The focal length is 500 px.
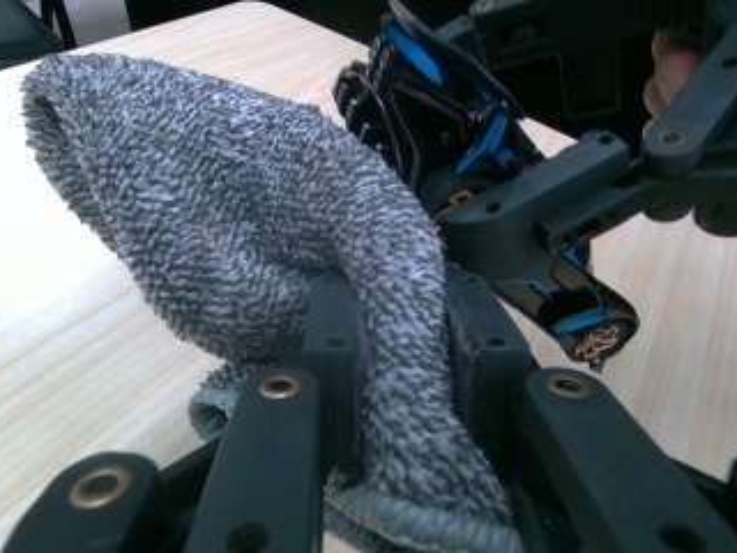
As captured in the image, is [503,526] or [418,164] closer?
[503,526]

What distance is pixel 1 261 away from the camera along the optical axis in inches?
9.42

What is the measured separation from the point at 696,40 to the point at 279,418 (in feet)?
0.505

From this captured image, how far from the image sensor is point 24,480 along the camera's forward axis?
0.583ft

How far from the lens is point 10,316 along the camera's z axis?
0.724ft

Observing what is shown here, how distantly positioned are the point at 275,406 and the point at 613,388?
0.240 metres

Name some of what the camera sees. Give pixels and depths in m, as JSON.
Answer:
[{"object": "grey cloth", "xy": [240, 217], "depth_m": 0.100}]

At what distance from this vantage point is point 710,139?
0.100 meters

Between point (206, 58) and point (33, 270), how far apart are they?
252 mm

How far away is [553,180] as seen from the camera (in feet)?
0.341

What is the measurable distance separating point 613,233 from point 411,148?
0.285 metres

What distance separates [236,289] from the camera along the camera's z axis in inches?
3.84

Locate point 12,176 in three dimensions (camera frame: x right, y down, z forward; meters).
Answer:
(-0.206, -0.058, 0.280)

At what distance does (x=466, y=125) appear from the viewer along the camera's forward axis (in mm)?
108

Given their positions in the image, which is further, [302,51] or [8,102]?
[302,51]

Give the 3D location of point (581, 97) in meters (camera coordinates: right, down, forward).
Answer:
(0.072, -0.061, 0.172)

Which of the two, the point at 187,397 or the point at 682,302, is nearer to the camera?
the point at 187,397

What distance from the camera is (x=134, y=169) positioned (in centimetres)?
9.4
